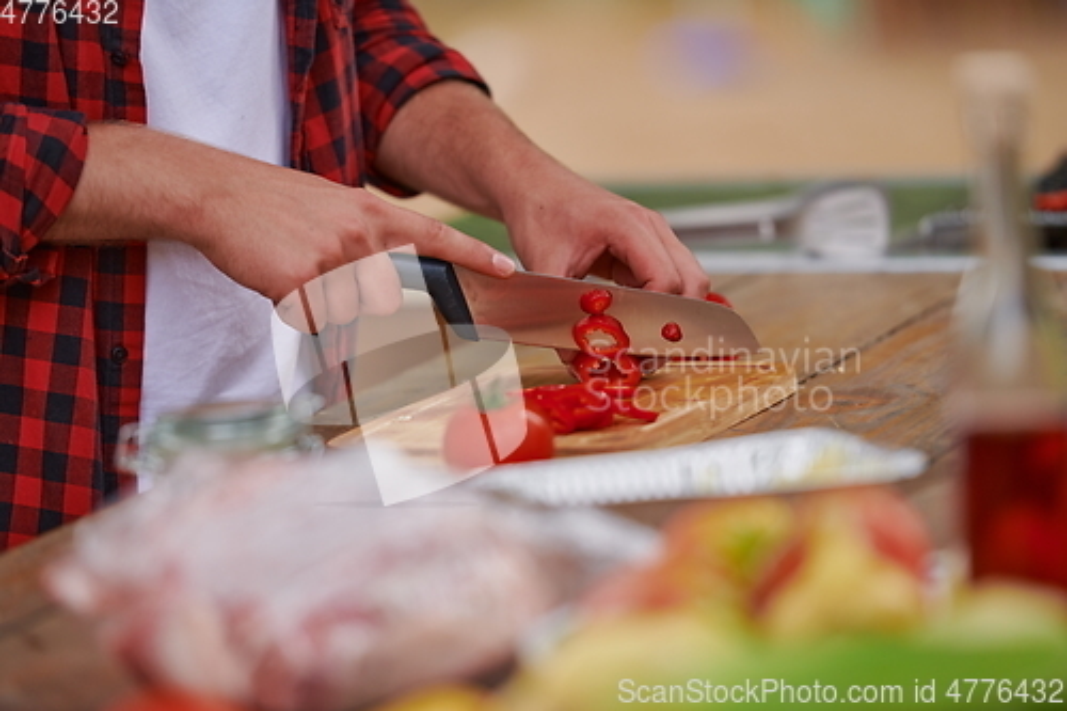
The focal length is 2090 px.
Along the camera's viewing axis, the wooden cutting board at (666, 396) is 49 in out.
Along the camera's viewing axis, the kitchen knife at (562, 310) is 51 in out.
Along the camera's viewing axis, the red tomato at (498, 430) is 43 in out.
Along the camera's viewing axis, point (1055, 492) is 31 in out.
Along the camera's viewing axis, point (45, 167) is 45 in out.
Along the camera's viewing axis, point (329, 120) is 56 in out.
